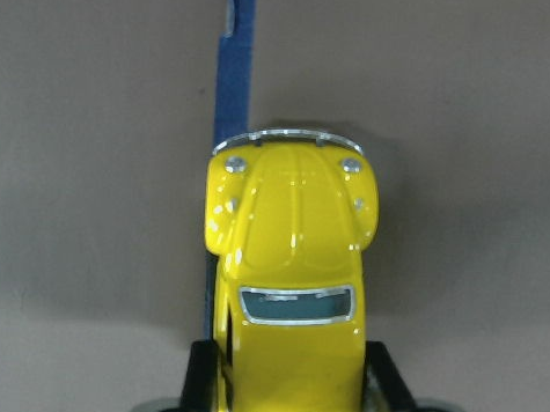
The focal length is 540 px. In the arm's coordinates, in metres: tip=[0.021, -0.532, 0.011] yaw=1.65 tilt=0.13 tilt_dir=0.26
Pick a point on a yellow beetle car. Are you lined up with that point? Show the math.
Yellow beetle car: at (292, 295)
Spot straight below the gripper: (286, 373)
Error right in the picture ≈ 0.000 m
Error up in the picture ≈ 0.034 m
Picture right, in the arm's axes = (cos(yaw), sin(yaw)) = (cos(1.65), sin(1.65)) = (-0.079, 0.997)
Picture up, in the arm's axes = (-sin(yaw), cos(yaw)) = (-0.997, -0.079)
Move = error right · picture right + error up · picture up = 0.000 · (-0.079, 0.997) + 0.034 · (-0.997, -0.079) = (-0.034, -0.003) m
Goal = tip + move = (0.021, -0.532) + (-0.034, -0.003) = (-0.013, -0.535) m
Distance to move = √((-0.034)² + (-0.003)²) = 0.034 m
Lined up (within 0.02 m)? 0.034 ≥ 0.02, so no
